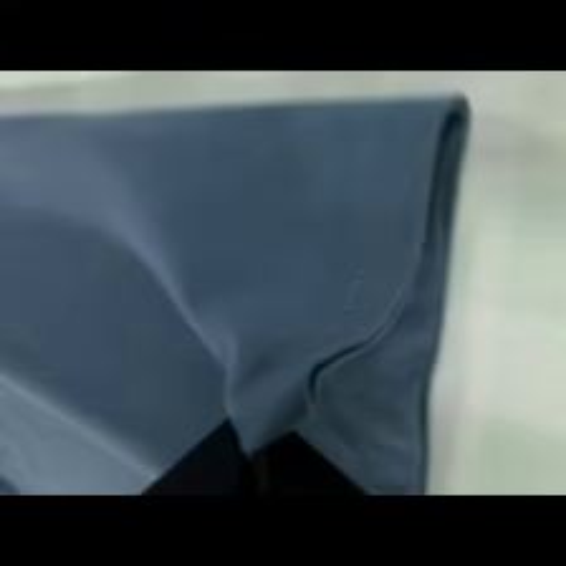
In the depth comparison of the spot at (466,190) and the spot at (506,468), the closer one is the spot at (466,190).
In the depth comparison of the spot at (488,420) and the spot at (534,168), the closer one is the spot at (534,168).
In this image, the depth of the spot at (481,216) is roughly 0.180 meters.
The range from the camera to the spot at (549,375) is 0.185 meters.
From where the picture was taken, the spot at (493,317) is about 0.188 meters away.
